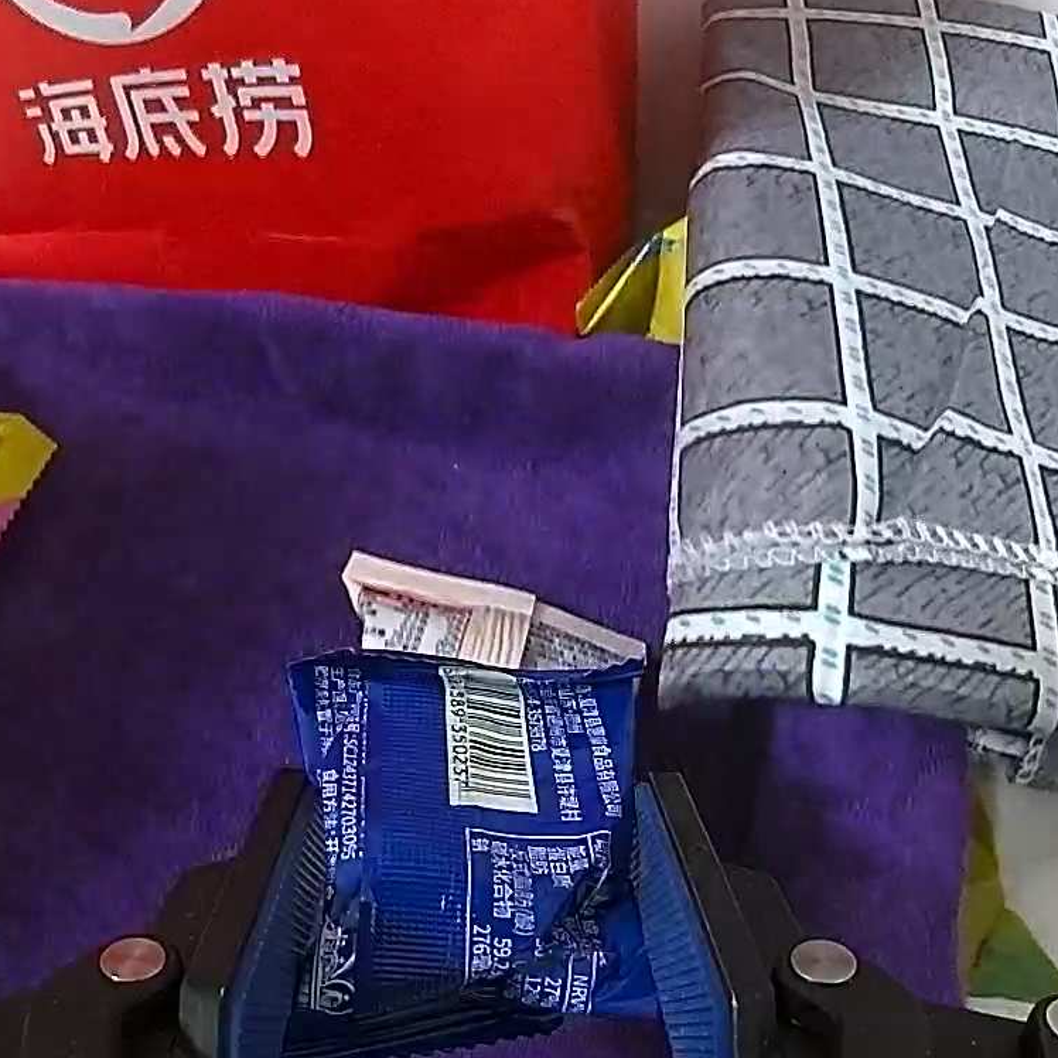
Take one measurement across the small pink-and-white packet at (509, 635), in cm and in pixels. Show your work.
Real span ~ 5.8 cm
Endpoints: (349, 597), (627, 663)
Span in pixels = sqrt((627 - 349)**2 + (663 - 597)**2) = 286 px
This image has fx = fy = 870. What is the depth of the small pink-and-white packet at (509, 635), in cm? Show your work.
Depth = focal length * real span / span in pixels = 870 * 5.8 / 286 = 17.6 cm
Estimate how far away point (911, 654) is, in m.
0.130
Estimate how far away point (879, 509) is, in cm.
14.1
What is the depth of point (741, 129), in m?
0.192
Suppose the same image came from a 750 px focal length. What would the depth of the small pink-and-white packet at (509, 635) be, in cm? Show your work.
Depth = focal length * real span / span in pixels = 750 * 5.8 / 286 = 15.2 cm
